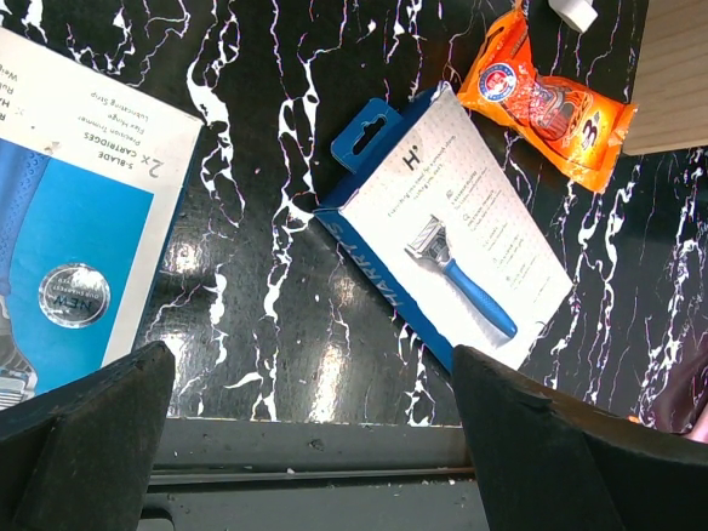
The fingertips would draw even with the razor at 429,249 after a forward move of 13.1 centimetres.
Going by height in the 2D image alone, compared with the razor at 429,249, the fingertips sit lower.
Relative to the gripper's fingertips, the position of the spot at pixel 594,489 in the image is lower.
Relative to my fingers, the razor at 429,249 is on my right.
